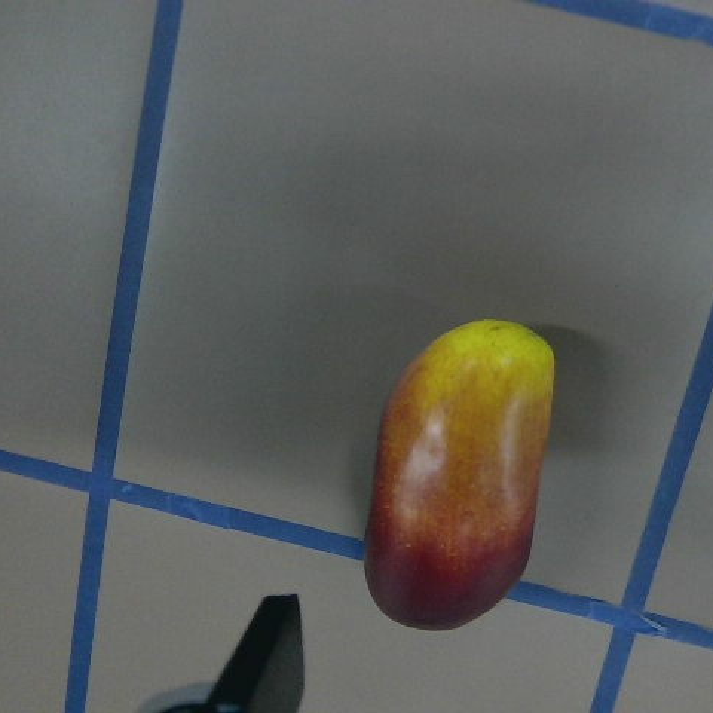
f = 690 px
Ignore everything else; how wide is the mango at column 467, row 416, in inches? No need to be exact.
It's about 2in across.

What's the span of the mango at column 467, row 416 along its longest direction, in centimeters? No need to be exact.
Roughly 11cm.

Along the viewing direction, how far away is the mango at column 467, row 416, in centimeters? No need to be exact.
It's roughly 23cm from the lens.

